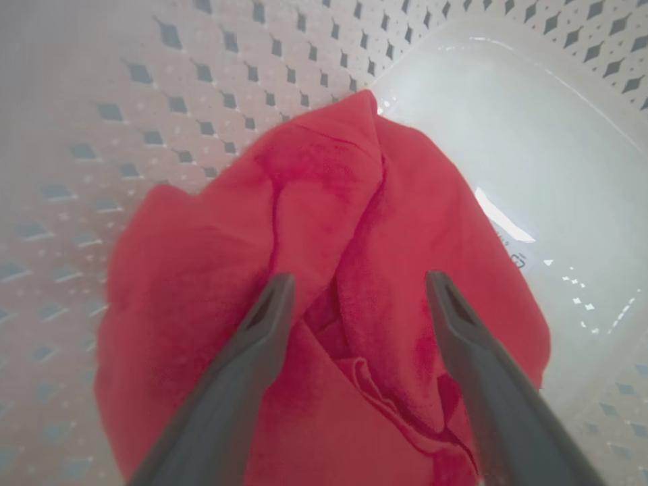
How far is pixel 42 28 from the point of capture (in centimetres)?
8.3

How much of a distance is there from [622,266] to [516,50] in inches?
4.76

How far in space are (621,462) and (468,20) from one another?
20.4 centimetres

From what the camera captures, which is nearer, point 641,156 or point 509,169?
point 641,156

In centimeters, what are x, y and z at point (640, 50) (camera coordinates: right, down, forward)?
(12.6, -7.8, 11.3)

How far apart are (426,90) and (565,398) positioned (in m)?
0.177

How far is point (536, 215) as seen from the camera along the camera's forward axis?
0.172 m

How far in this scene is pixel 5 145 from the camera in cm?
9.1

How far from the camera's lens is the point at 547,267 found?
0.166 meters

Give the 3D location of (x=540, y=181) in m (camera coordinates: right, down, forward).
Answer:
(0.124, -0.036, 0.174)

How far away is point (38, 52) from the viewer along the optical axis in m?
0.085

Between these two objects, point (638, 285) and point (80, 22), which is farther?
point (638, 285)

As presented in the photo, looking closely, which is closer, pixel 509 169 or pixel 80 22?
pixel 80 22

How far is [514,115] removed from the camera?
0.572 feet

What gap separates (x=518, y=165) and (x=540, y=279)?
0.219 feet

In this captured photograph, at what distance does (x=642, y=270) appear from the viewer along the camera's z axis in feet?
0.445

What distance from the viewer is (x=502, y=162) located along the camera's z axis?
0.587 ft
